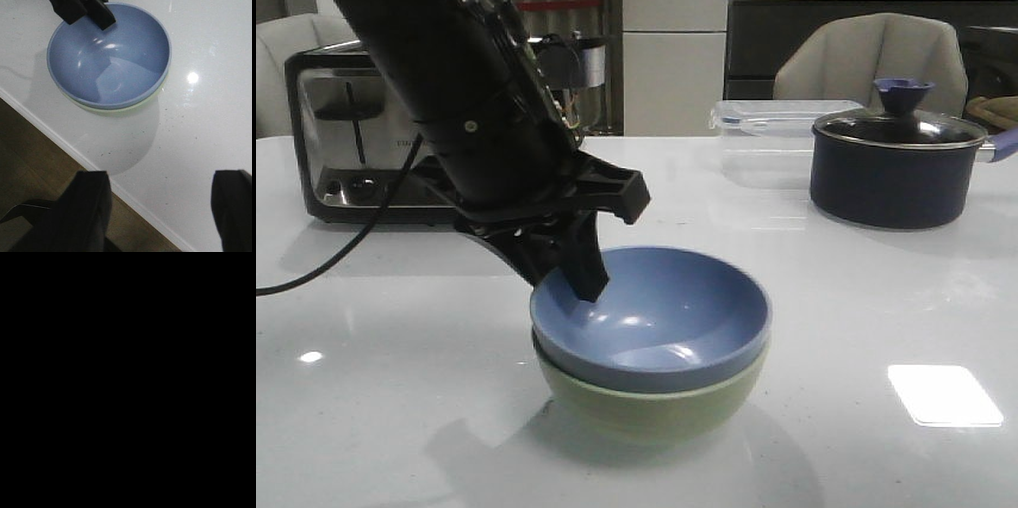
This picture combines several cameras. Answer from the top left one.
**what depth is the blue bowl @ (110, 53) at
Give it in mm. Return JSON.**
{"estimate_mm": 359}

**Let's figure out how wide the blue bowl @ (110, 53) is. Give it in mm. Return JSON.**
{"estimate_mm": 132}

